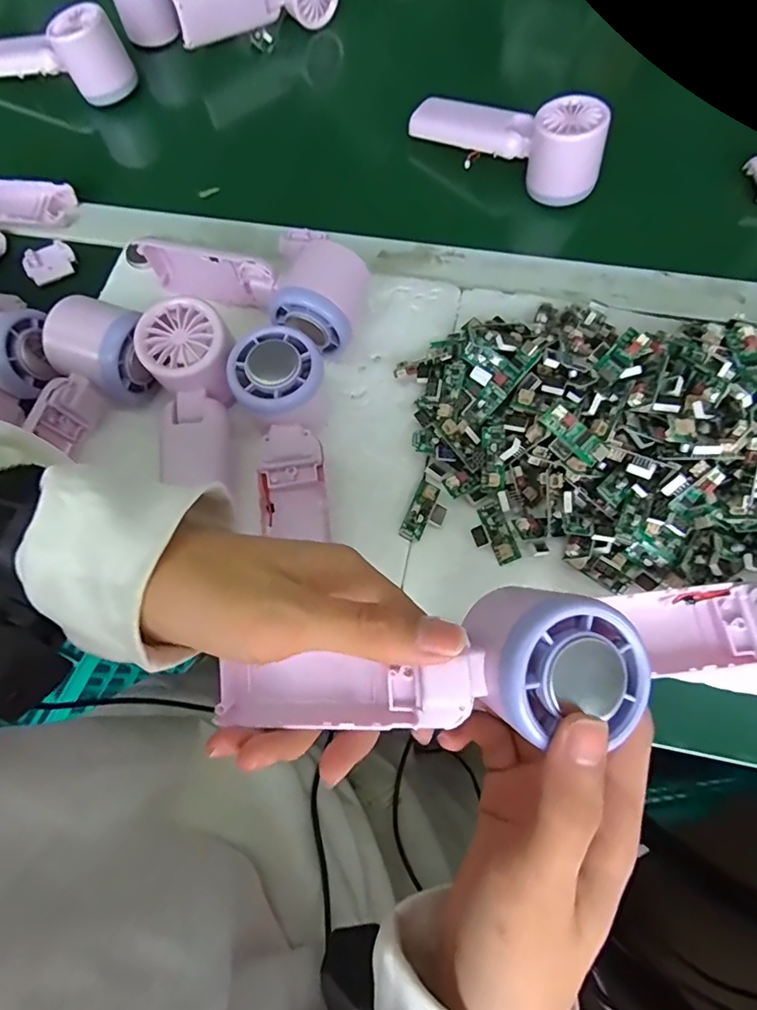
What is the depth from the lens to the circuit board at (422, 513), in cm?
31.4
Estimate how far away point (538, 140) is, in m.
0.39
